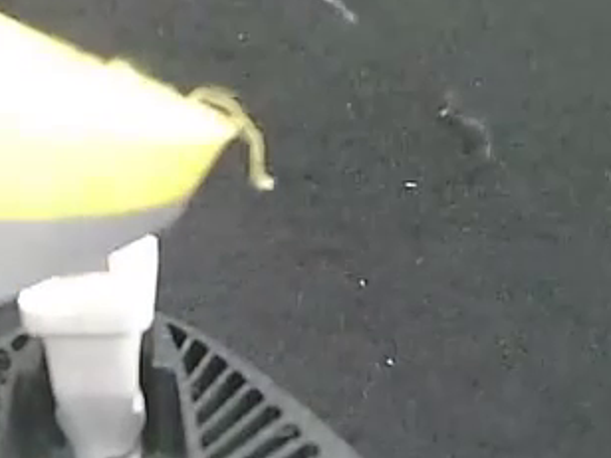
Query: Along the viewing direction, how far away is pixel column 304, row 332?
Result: 24.2 cm
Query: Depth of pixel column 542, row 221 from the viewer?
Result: 29.8 cm
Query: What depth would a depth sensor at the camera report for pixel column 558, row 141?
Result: 32.1 cm
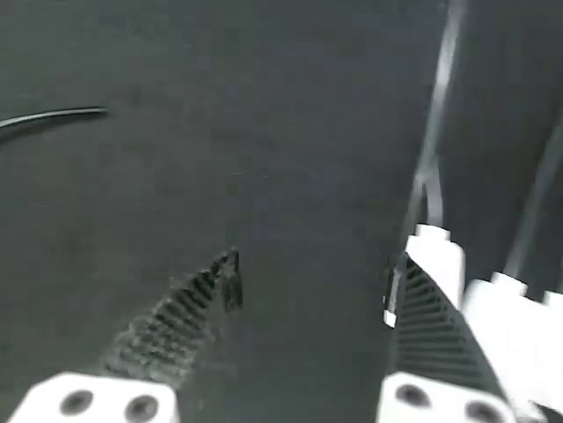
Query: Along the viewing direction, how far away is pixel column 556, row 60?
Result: 22.3 cm
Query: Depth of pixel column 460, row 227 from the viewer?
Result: 22.2 cm
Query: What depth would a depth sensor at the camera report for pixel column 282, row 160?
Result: 22.3 cm
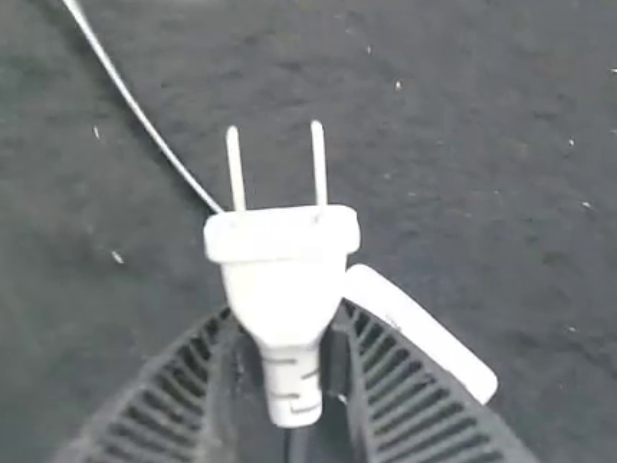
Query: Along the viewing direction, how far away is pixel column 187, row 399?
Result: 10.0 cm
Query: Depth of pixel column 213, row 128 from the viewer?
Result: 20.1 cm
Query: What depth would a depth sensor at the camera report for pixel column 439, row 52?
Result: 22.9 cm
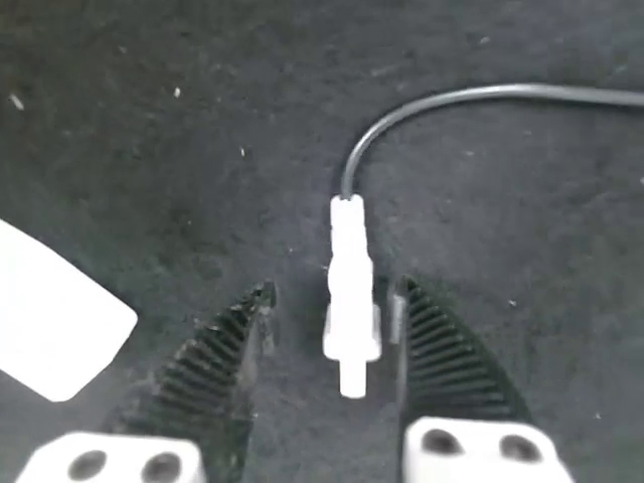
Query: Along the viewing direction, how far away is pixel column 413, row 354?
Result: 9.8 cm
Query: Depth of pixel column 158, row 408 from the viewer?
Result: 8.5 cm
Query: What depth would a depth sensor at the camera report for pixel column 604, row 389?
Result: 14.6 cm
